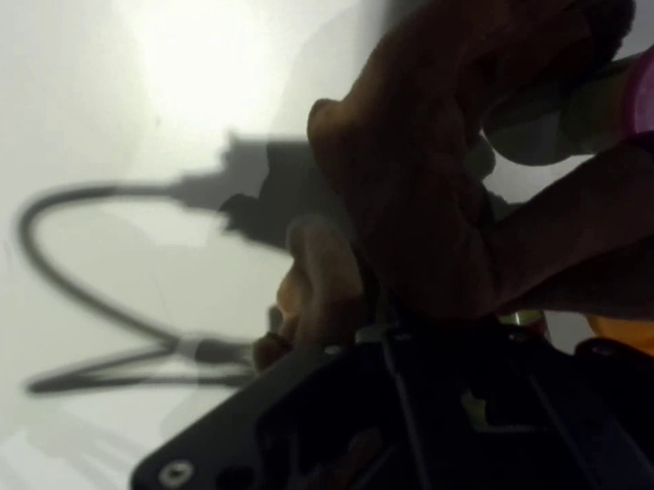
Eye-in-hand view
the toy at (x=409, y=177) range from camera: 13cm
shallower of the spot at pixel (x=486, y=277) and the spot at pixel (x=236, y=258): the spot at pixel (x=486, y=277)
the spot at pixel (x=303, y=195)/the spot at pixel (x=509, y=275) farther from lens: the spot at pixel (x=303, y=195)
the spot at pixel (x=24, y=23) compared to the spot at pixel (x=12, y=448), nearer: the spot at pixel (x=24, y=23)
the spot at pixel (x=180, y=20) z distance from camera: 19cm
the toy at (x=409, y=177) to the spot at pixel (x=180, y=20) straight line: 12cm
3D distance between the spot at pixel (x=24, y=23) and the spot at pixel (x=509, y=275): 19cm
